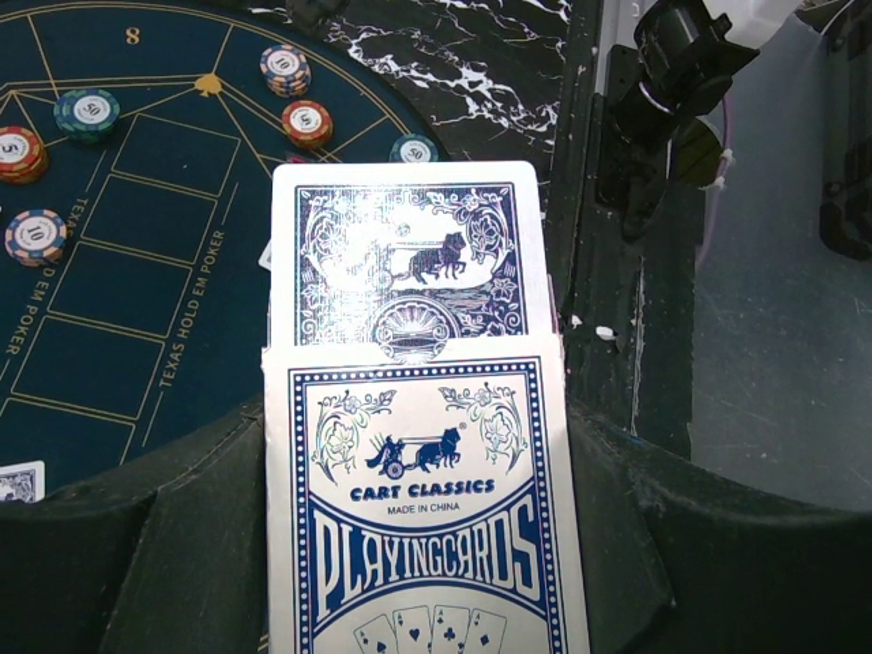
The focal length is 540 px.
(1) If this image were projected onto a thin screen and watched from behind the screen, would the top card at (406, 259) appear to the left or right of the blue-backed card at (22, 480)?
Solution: Left
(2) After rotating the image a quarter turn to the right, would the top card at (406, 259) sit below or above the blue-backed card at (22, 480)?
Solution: Below
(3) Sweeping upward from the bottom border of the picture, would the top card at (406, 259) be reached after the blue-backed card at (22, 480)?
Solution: Yes
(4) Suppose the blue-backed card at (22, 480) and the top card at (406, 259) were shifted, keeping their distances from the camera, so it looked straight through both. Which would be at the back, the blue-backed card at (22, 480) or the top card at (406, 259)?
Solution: The blue-backed card
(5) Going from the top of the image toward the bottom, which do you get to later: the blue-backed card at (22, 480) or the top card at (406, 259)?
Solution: The blue-backed card
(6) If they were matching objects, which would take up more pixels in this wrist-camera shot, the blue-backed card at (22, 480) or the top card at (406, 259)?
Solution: The top card
